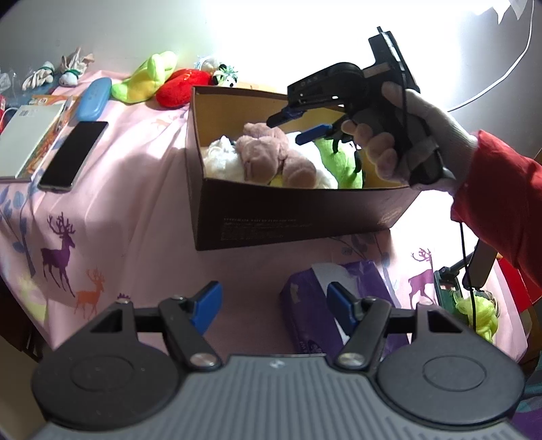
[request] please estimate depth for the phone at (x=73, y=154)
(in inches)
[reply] 12 inches
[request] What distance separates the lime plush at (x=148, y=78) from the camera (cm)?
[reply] 41 centimetres
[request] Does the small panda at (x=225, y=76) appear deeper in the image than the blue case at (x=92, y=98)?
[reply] Yes
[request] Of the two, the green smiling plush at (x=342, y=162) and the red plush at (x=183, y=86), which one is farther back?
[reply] The red plush
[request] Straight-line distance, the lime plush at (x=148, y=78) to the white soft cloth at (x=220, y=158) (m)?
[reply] 0.33 metres
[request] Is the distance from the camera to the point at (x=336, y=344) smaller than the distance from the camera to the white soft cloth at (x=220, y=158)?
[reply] Yes
